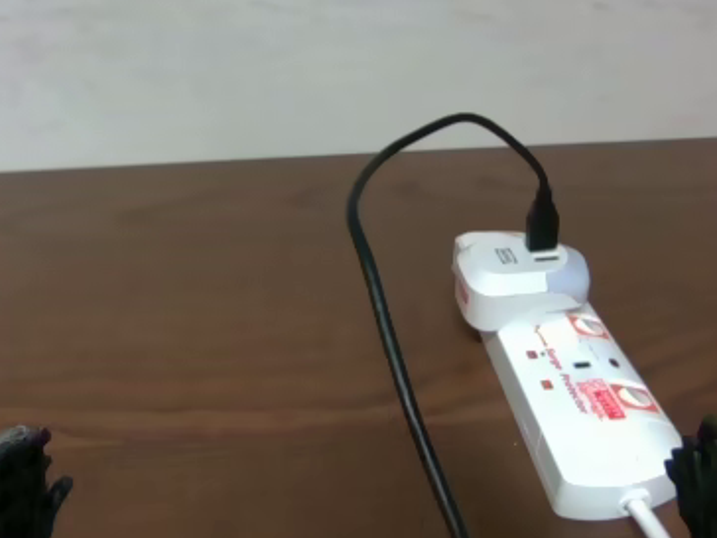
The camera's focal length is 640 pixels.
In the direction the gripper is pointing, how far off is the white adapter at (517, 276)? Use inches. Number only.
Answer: 9.2
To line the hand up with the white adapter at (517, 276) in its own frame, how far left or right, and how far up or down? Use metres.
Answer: 0.087 right / 0.082 down
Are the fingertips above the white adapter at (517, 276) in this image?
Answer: no
